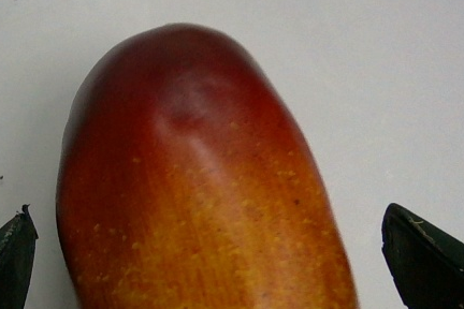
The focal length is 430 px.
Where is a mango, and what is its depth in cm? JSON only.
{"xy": [201, 225], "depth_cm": 7.6}
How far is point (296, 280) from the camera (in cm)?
7.6
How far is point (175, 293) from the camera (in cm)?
7.4
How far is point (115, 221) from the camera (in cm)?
8.2
